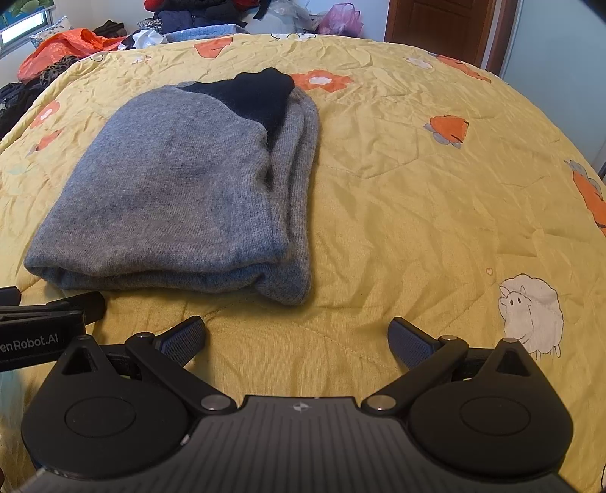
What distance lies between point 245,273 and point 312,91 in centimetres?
29.2

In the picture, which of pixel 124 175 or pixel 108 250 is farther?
pixel 124 175

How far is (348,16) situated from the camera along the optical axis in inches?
56.06

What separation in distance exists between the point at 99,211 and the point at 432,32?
101.48 inches

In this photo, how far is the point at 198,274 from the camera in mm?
142

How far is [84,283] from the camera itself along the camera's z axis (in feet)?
0.49

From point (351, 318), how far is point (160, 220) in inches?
5.17

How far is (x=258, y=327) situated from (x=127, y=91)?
472mm

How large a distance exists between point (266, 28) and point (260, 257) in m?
1.86

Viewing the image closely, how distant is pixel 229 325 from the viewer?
0.479 feet

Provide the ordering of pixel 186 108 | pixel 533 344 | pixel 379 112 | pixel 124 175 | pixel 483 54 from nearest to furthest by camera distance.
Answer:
1. pixel 533 344
2. pixel 124 175
3. pixel 186 108
4. pixel 379 112
5. pixel 483 54

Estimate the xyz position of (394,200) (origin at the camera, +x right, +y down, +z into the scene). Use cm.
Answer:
(7.3, -4.0, 20.5)

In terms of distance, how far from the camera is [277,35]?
1.719 ft

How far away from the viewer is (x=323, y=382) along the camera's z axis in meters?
0.13

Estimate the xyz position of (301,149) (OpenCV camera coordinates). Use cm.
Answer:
(0.1, -8.0, 20.8)

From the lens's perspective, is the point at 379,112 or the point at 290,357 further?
the point at 379,112

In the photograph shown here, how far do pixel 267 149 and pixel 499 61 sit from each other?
1.48 metres

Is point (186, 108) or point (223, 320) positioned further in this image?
point (186, 108)

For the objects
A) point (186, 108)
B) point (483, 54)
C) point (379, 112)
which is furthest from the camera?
point (483, 54)

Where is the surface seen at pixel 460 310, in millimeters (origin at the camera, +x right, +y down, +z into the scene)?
(100, 35, 151)

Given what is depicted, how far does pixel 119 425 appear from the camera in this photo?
4.1 centimetres

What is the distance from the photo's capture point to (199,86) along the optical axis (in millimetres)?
281

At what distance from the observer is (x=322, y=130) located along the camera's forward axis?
0.26 metres
